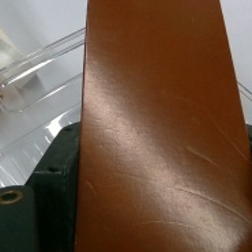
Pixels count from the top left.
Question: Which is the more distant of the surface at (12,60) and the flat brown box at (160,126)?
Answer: the surface at (12,60)

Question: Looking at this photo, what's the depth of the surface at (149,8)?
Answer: roughly 108 millimeters

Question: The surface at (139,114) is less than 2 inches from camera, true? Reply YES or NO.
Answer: NO

